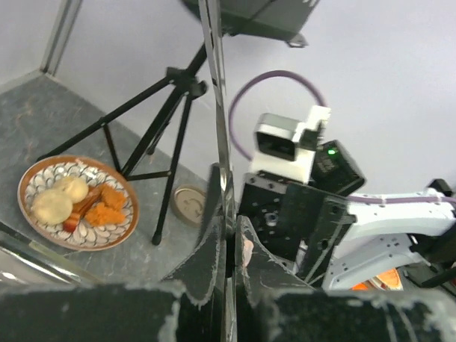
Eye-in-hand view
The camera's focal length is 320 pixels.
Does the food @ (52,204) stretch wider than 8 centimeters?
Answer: No
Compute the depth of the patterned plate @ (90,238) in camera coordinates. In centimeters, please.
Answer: 56.5 centimeters from the camera.
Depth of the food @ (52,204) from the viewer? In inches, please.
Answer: 20.5 inches or so.
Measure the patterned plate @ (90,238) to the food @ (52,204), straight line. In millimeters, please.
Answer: It comes to 88 millimeters.
